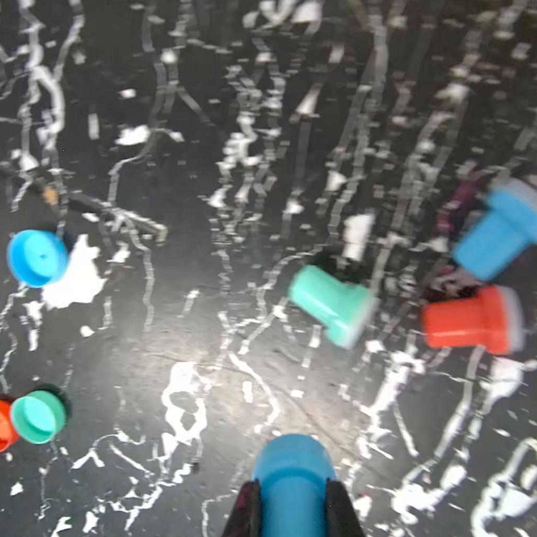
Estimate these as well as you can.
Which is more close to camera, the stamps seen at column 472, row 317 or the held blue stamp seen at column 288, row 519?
the held blue stamp

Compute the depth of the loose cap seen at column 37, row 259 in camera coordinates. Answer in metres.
0.180 metres

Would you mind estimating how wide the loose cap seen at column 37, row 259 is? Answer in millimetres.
30 millimetres

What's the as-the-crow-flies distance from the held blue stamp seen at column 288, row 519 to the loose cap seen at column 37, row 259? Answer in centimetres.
17.9 centimetres

